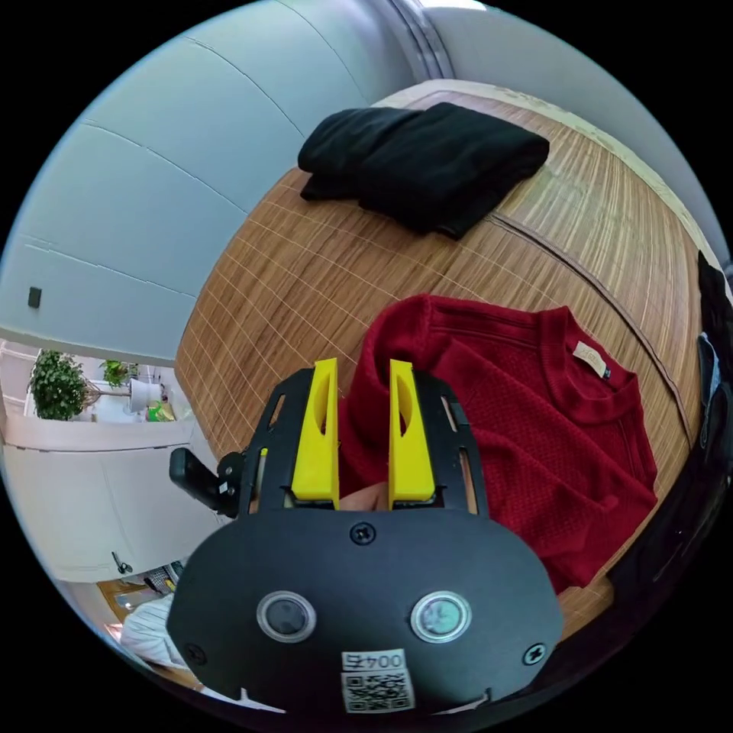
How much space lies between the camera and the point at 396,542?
1.70 inches

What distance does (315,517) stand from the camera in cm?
4.9

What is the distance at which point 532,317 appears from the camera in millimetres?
198
